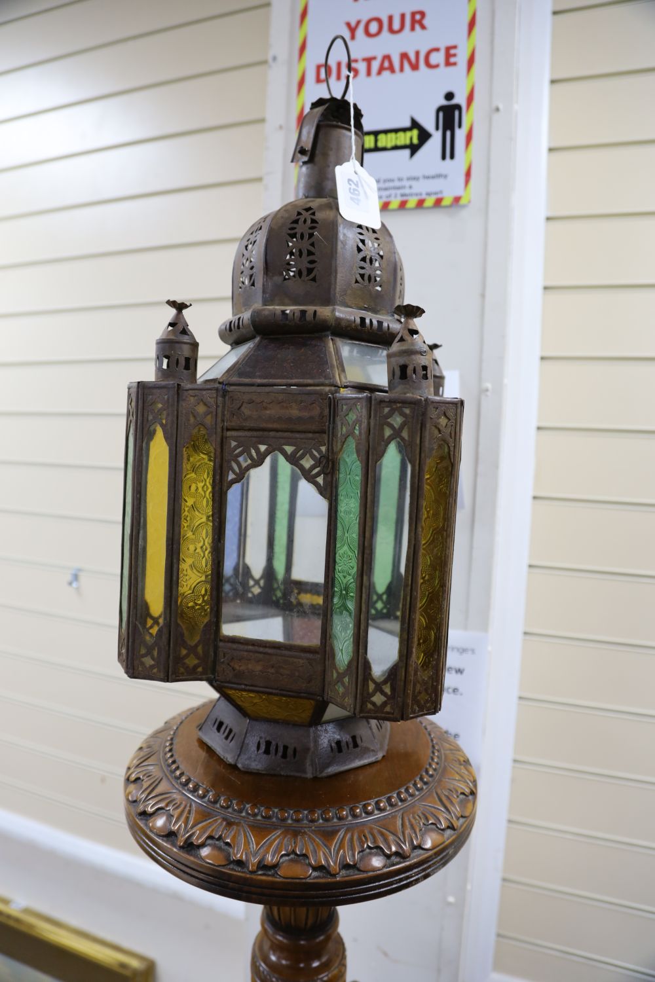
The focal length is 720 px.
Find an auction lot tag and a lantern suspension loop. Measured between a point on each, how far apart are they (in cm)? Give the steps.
Auction lot tag: pixel (357, 194), depth ≈ 56.7 cm
Lantern suspension loop: pixel (348, 67), depth ≈ 61.5 cm
Gap across the image ≈ 13.0 cm
Depth gap = 61.5 - 56.7 = 4.8 cm
Distance = √(gap across the image² + depth gap²) = √(13.0² + 4.8²) = 13.9 cm
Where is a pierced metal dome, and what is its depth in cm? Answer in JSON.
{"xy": [318, 253], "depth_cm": 55.5}
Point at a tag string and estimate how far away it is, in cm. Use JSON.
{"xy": [352, 117], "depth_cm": 58.1}
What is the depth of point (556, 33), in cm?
81.8
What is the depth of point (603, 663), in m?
0.841
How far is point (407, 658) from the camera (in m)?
0.482
